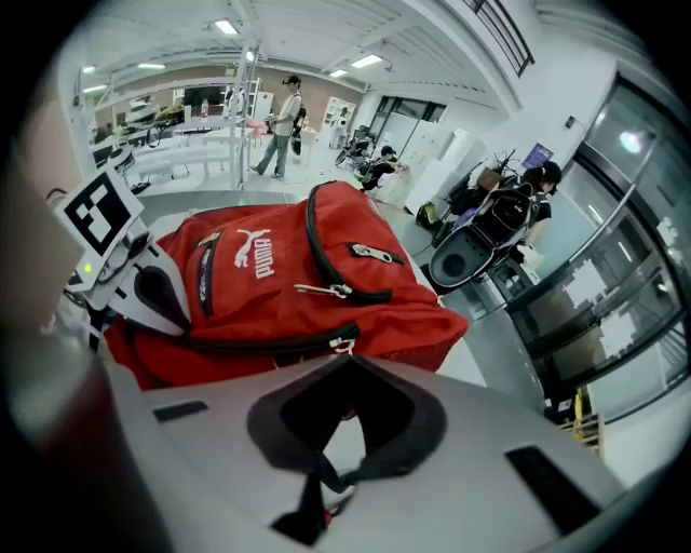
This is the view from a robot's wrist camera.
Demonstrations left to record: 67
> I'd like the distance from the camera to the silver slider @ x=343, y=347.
0.13 meters from the camera.
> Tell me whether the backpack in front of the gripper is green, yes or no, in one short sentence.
No, the backpack is red.
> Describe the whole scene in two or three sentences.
A wide-angle view shows a red Puma backpack with black-trimmed zippers lying on a pale surface, with gripper parts in the foreground and a black-and-white square marker at the left. Behind it is a bright room with white walls and ceiling lights, where a few people are standing or bending over. Large dark-framed glass panels are on the right.
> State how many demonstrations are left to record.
67 demonstrations
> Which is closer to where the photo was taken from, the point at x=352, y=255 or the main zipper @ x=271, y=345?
Should be the main zipper @ x=271, y=345.
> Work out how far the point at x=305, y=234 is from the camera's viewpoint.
Roughly 0.21 meters from the viewpoint.
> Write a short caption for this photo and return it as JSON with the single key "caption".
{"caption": "A red backpack lies in front of a gripper in a bright indoor workspace with people in the background."}
